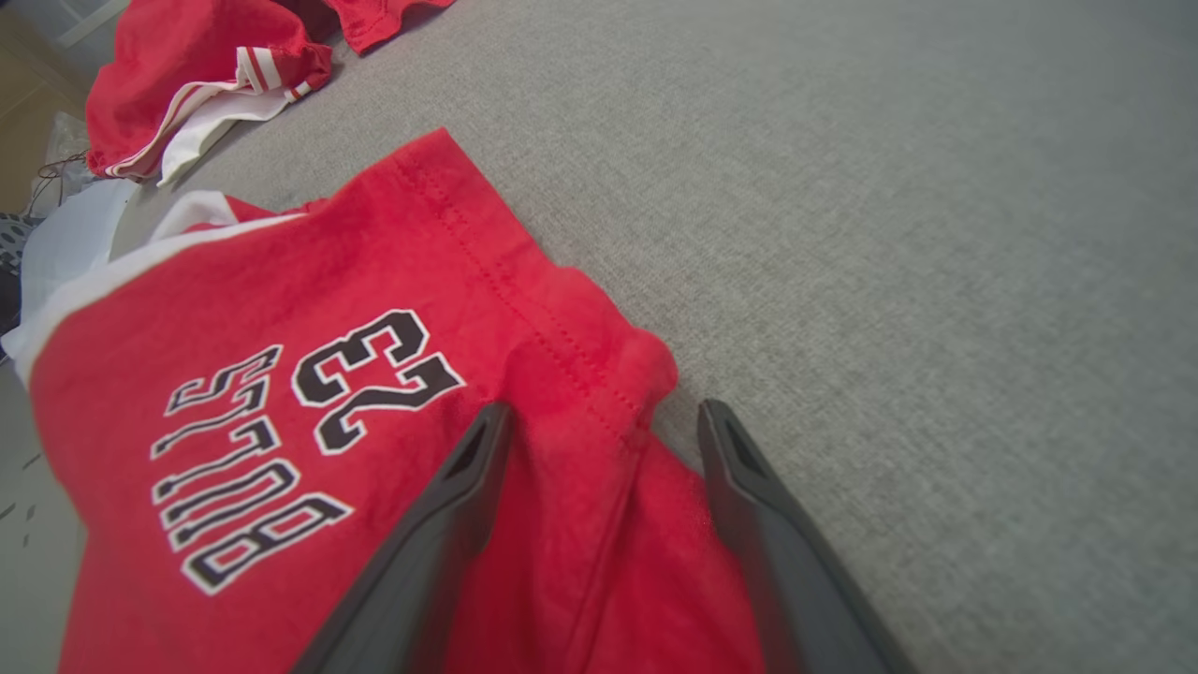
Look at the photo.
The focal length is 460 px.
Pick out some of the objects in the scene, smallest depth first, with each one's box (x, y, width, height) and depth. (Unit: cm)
red and white garment: [5, 131, 758, 543]; 10.3 cm
red and white garment: [86, 0, 366, 184]; 27.6 cm

